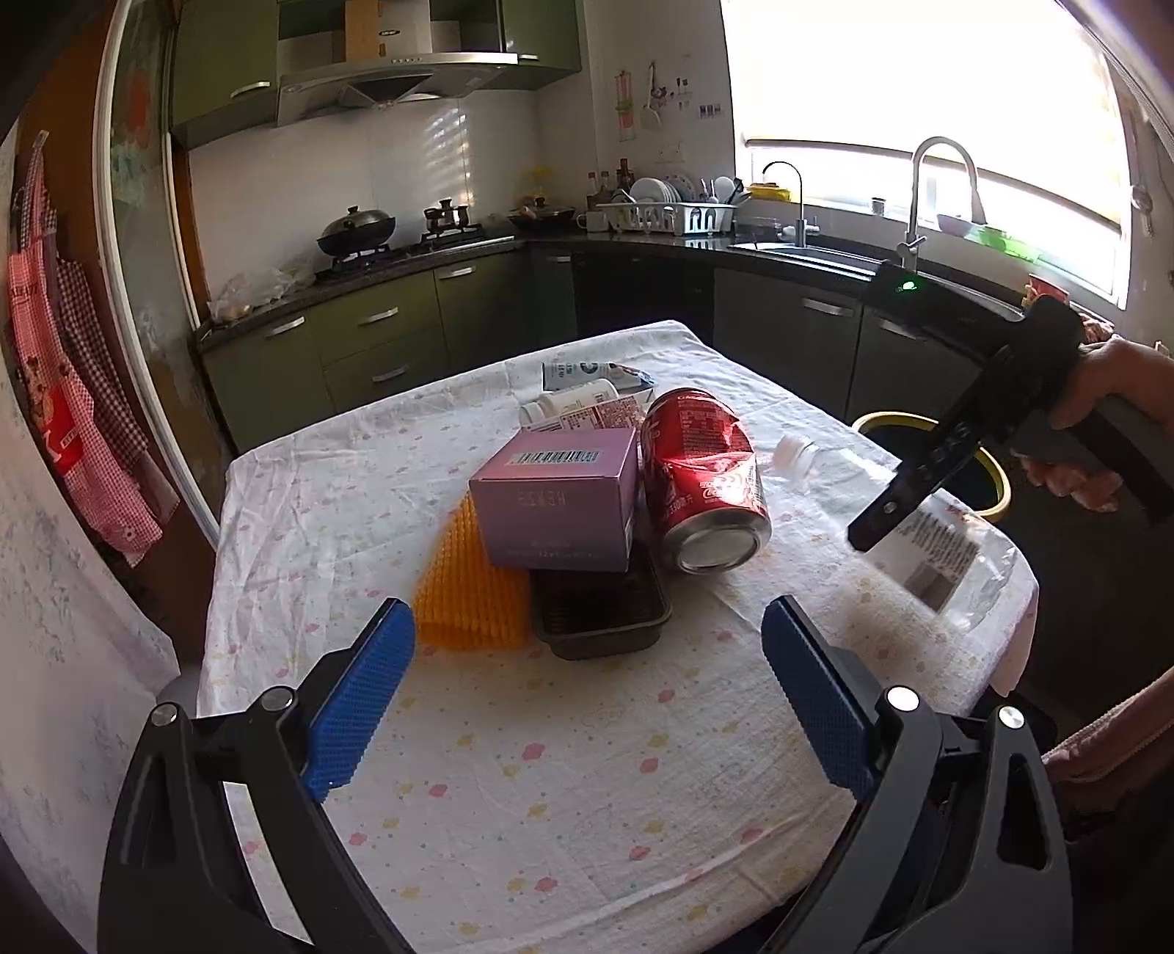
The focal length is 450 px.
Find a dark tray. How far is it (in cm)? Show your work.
Pixel: (602, 609)
Endpoints: (531, 626), (665, 588)
Span in the image = √((665 − 531)² + (626 − 588)²) = 139 px
True span ≈ 7.0 cm
Distance from the camera = focal length × true span ÷ span in the image = 450 × 7.0 ÷ 139 = 22.7 cm
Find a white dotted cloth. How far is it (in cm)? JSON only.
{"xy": [513, 770], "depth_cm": 17.7}
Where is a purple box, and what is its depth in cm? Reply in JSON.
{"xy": [557, 500], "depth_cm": 21.9}
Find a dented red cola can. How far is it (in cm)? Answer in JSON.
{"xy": [704, 481], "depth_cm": 24.0}
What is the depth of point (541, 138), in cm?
181.0
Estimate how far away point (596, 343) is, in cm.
56.4
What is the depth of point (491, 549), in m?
0.241
